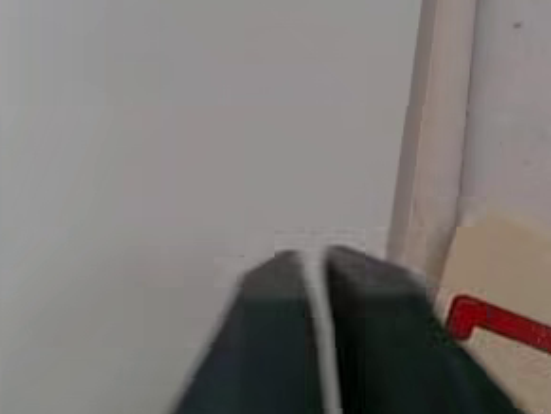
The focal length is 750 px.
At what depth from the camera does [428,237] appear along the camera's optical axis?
13.3 cm

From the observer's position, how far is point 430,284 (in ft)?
0.421

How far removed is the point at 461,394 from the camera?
69 mm

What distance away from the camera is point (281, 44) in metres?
0.155

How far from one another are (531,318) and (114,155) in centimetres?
8.1

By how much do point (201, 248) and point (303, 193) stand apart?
22 mm

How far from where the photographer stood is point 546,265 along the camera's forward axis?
12.8cm

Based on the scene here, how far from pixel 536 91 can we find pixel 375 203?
0.039 metres

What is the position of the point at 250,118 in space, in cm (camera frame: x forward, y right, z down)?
(14.8, -0.5, -1.8)

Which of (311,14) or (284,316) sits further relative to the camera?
(311,14)

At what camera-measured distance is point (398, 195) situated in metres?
0.137

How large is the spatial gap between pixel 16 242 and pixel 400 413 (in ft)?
0.306

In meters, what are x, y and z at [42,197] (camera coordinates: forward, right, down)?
(0.142, -0.045, -0.002)

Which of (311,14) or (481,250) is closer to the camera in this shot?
(481,250)

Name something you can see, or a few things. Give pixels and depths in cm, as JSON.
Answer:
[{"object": "red digit", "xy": [523, 335], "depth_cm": 12.2}]

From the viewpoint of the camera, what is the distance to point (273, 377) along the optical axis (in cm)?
7.1

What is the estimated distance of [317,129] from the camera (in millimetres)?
146

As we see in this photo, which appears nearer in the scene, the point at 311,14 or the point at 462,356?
the point at 462,356
